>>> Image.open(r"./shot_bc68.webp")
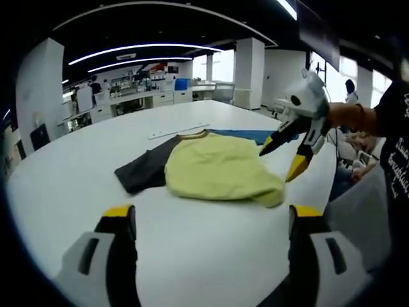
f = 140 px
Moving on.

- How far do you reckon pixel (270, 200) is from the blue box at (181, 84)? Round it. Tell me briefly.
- About 276cm apart.
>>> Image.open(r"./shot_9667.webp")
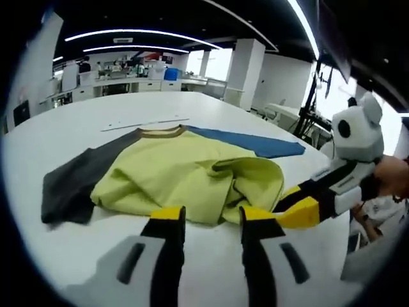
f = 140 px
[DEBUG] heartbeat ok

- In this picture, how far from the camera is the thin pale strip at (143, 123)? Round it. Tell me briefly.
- Approximately 37cm.
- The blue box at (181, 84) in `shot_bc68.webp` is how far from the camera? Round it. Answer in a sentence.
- That's 248cm.
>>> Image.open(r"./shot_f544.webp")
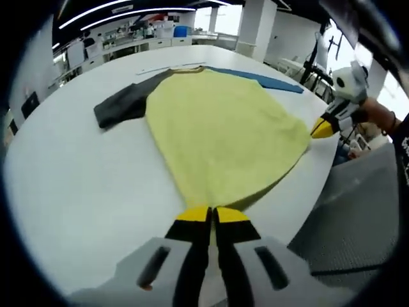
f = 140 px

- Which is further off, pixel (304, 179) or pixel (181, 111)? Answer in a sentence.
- The farther one is pixel (181, 111).
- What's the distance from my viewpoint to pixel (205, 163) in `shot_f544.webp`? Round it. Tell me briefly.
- About 17cm.
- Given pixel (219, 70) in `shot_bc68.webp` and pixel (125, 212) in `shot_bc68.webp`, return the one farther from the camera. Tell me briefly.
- Probably pixel (219, 70) in `shot_bc68.webp`.
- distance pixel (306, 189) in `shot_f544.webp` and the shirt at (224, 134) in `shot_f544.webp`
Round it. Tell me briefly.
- About 16cm.
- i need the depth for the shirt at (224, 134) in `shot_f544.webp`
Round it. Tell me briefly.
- About 21cm.
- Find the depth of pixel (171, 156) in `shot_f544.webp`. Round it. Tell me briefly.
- About 17cm.
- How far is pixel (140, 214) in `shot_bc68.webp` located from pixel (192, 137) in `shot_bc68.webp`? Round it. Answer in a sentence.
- The distance is about 34cm.
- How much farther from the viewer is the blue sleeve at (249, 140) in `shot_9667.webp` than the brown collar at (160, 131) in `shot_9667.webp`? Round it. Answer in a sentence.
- The blue sleeve at (249, 140) in `shot_9667.webp` is farther by 6cm.
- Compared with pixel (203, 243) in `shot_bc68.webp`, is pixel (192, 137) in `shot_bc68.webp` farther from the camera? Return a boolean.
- True
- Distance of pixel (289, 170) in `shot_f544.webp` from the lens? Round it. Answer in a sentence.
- I'd estimate 18cm.
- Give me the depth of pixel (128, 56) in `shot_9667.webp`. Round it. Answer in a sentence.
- It's roughly 429cm from the lens.
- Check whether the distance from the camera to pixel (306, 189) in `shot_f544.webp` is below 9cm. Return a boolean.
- False
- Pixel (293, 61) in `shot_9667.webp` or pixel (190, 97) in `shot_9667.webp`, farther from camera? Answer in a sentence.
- It would be pixel (293, 61) in `shot_9667.webp`.
